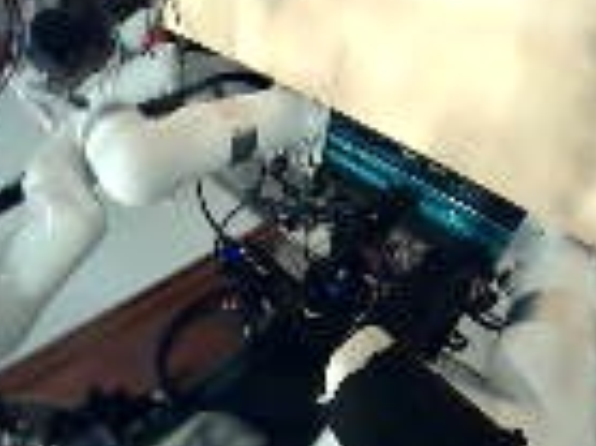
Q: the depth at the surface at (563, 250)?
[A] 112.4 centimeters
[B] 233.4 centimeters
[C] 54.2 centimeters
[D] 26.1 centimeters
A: [D] 26.1 centimeters
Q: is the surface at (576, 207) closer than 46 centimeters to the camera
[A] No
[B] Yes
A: [B] Yes
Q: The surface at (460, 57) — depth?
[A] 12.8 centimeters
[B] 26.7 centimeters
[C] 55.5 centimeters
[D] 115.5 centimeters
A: [B] 26.7 centimeters
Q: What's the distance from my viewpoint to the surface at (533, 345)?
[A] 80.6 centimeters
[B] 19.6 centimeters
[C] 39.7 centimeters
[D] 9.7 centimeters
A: [B] 19.6 centimeters
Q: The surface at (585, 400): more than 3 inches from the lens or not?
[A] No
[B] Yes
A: [B] Yes
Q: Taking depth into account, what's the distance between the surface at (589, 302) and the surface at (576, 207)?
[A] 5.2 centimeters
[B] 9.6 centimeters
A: [B] 9.6 centimeters
